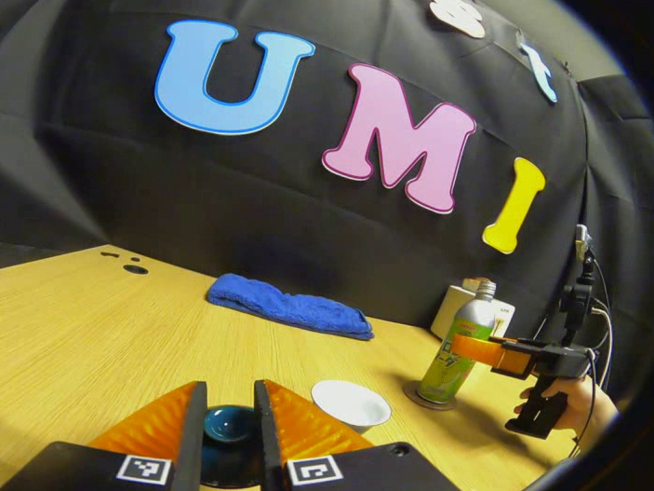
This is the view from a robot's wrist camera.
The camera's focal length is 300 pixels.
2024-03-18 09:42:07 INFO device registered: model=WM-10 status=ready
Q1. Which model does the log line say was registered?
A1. WM-10

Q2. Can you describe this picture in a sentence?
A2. An orange-fingered gripper is near a dark teal round item on a wooden table, with a white dish, a blue towel and a green bottle held by a second, hand-held gripper, in front of a black backdrop with colourful letters.

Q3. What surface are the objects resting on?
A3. A light wooden tabletop

Q4. How far is the wooden table at pixel [9, 354] from me, looking through this camera in millimetres?
A4. The camera is 126 millimetres from the wooden table at pixel [9, 354].

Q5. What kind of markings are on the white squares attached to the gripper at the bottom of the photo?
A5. Black-and-white square tag patterns

